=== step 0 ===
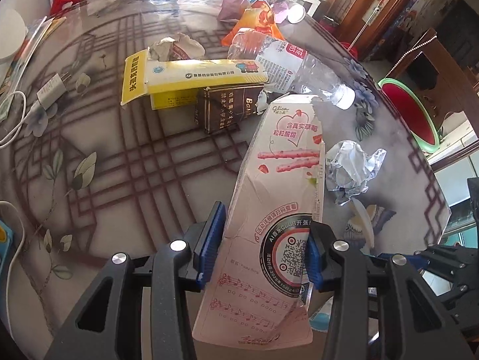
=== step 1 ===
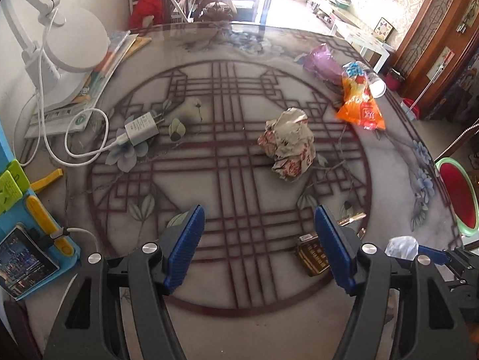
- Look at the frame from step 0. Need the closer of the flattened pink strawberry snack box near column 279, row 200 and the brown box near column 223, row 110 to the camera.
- The flattened pink strawberry snack box
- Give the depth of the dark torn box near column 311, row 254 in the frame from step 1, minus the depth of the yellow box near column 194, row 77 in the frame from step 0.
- 1.3 in
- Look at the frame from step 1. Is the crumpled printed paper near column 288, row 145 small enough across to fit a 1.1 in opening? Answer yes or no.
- No
